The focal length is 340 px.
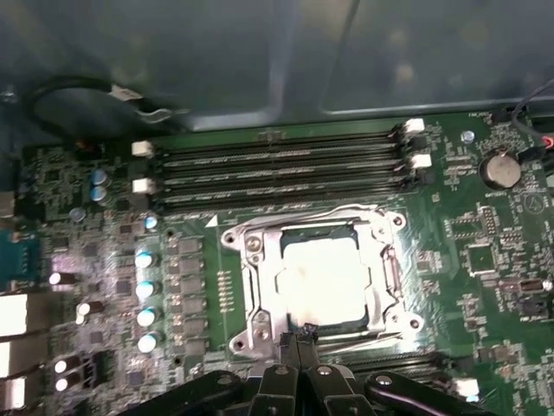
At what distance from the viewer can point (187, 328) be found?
174mm

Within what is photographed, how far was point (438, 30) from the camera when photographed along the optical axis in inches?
5.34

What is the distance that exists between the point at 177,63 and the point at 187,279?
0.341 ft

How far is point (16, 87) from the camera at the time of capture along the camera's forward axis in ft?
0.461

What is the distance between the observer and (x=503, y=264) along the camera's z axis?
19.5cm

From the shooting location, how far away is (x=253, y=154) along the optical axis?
198mm

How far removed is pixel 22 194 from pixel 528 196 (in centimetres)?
28.3

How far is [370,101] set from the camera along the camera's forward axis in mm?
191

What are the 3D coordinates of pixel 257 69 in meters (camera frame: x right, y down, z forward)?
(-0.008, -0.064, 0.153)

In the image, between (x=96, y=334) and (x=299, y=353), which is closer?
(x=299, y=353)

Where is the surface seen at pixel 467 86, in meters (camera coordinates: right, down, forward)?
(0.103, -0.068, 0.183)

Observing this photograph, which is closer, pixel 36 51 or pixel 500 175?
pixel 36 51

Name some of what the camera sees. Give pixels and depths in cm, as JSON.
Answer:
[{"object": "motherboard socket", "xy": [254, 286], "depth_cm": 18.1}, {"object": "cpu", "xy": [322, 279], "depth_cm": 18.1}]

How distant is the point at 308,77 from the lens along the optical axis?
161 mm

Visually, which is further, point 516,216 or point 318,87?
point 516,216

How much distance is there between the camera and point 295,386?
97 millimetres

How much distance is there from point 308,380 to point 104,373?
0.408 feet

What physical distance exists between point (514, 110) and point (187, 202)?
19.2 cm
